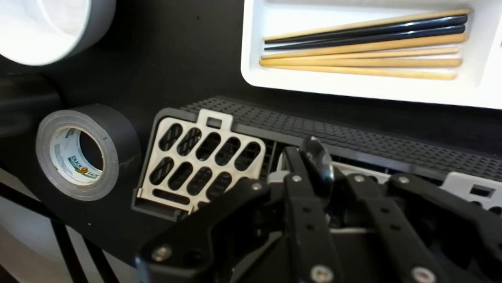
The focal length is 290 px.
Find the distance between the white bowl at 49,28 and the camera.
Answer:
Approximately 35.3 centimeters.
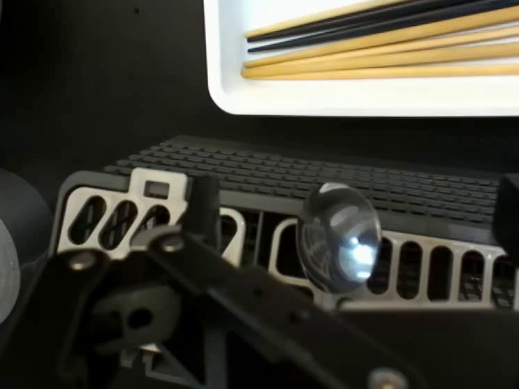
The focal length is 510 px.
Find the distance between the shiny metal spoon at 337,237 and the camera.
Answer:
Approximately 17.2 centimeters.
